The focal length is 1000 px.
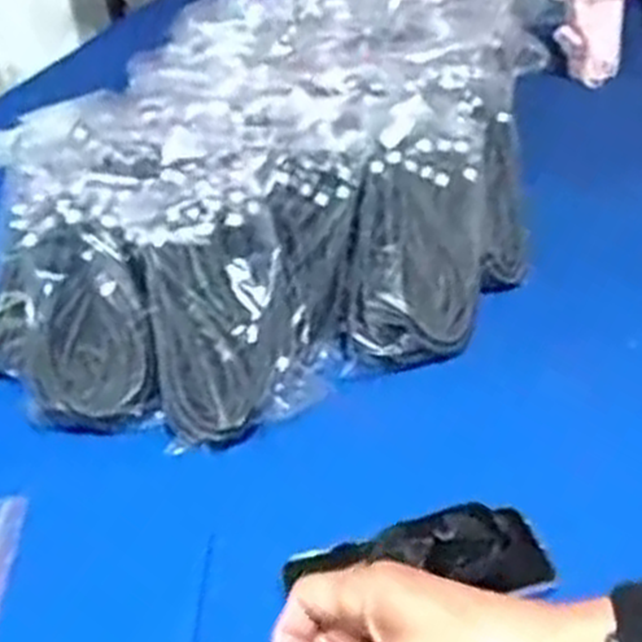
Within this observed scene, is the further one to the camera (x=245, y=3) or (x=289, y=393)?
(x=245, y=3)

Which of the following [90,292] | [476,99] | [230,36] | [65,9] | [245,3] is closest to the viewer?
[90,292]

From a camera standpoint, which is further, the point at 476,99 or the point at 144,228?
the point at 476,99

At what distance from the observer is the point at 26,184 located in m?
0.838

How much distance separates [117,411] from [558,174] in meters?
0.495

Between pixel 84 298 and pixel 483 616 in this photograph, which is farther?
pixel 84 298

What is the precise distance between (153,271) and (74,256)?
0.063 m

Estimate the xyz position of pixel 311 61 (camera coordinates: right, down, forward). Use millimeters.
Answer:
(-9, -262, 1010)

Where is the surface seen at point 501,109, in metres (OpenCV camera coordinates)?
(0.172, -0.202, 0.946)

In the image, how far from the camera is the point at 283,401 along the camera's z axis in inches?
30.06

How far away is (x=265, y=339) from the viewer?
2.428ft

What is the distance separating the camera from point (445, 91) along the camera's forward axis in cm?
93.7

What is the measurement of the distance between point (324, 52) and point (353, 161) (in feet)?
0.788

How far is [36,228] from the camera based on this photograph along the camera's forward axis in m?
0.804

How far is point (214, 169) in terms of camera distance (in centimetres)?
78.4

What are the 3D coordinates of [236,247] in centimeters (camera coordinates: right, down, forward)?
(-6.2, -5.5, 74.2)

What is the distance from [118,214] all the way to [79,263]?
0.156 ft

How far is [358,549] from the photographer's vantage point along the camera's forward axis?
604mm

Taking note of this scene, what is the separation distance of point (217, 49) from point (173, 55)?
0.059 meters

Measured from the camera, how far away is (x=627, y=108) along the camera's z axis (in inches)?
49.85

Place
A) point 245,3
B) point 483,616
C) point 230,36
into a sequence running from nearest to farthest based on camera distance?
point 483,616 < point 230,36 < point 245,3

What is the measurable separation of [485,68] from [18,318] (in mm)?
490

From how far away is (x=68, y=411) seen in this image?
76.8 cm
